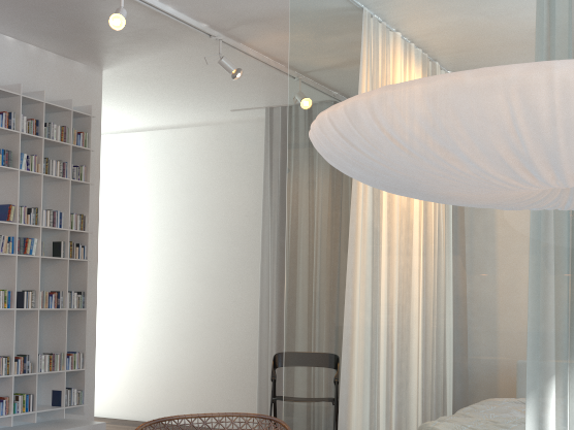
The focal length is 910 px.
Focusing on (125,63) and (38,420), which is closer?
(38,420)

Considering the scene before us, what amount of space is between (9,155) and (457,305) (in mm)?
2963

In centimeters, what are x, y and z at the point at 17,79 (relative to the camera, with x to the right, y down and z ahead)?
(-172, -86, 583)

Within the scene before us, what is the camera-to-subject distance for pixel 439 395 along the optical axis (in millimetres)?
3849

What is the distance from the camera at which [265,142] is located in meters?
7.72

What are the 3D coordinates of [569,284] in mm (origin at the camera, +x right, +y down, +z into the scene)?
(1122, 277, 3656)

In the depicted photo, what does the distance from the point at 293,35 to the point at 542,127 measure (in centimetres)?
249

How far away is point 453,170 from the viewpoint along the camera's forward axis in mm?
2250

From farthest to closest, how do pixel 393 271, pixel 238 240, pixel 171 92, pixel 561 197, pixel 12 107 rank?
1. pixel 238 240
2. pixel 171 92
3. pixel 12 107
4. pixel 393 271
5. pixel 561 197

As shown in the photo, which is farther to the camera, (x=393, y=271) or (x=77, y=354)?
(x=77, y=354)

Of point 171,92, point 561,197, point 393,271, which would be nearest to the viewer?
point 561,197

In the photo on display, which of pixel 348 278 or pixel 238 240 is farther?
pixel 238 240

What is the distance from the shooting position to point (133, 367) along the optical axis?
8.55m

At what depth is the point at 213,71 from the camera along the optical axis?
21.6 feet

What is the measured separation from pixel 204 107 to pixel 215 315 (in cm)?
186

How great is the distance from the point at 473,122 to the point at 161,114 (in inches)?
250

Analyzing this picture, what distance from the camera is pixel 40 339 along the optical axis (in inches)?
232

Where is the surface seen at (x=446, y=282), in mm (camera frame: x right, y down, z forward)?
(675, 286, 3882)

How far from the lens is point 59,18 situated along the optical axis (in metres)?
5.39

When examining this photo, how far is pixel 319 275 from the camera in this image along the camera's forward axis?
13.6 ft

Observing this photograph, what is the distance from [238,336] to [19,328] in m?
2.75

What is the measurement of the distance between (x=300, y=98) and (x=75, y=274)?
251 centimetres

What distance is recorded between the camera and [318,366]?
4112 mm
